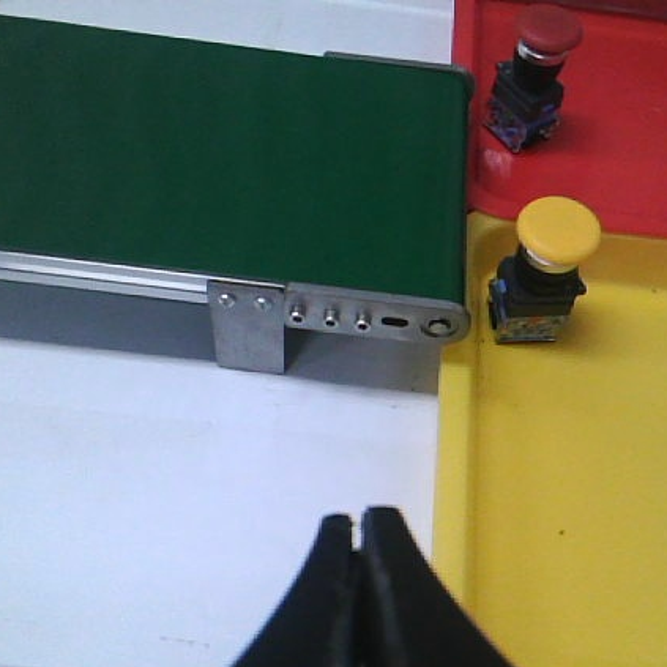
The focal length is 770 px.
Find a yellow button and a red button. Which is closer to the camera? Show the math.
Yellow button: pixel (558, 229), depth ~ 34.4 cm
Red button: pixel (547, 27), depth ~ 42.4 cm
Compare the depths: 34.4 < 42.4
Closer to the camera: yellow button
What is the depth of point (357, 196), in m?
0.357
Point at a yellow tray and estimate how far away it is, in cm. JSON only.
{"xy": [650, 516], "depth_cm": 35.5}
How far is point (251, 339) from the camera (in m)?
0.361
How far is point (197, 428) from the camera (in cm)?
36.7
